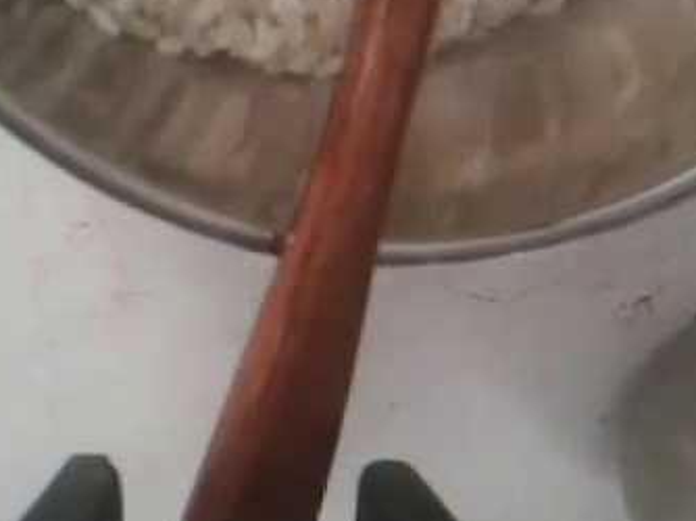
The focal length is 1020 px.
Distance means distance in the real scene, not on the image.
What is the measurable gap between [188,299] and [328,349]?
0.085 metres

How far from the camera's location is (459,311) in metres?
0.203

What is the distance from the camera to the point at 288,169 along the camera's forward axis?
11.8 centimetres

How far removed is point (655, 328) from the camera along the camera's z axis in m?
0.218

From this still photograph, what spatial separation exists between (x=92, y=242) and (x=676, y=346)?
0.392 ft

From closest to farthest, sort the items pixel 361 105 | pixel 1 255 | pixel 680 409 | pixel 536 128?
pixel 361 105 < pixel 536 128 < pixel 1 255 < pixel 680 409

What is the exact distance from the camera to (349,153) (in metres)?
0.101

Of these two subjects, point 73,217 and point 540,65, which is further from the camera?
point 73,217

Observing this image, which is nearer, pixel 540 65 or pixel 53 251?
pixel 540 65

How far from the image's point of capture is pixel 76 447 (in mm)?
191

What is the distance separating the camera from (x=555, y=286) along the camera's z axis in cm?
20.7

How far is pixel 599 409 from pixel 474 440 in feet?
0.091

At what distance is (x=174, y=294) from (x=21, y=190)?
3.3cm

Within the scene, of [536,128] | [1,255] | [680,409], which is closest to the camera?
[536,128]

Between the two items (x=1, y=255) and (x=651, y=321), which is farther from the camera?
(x=651, y=321)

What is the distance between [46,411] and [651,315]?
122mm

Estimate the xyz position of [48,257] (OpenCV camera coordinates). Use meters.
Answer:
(-0.052, -0.001, 0.174)

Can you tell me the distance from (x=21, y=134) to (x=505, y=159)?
0.192ft

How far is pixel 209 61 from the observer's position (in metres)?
0.128

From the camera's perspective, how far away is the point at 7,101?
9.5 cm

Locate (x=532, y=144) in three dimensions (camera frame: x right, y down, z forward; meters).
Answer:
(0.022, -0.014, 0.128)

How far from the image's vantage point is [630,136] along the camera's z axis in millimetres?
126

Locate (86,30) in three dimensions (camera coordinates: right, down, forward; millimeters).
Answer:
(-30, -27, 118)
